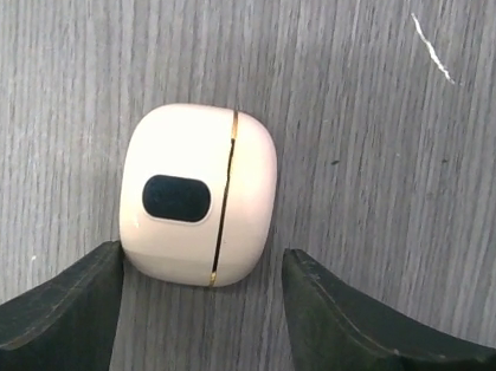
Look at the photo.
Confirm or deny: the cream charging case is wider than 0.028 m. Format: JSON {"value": true}
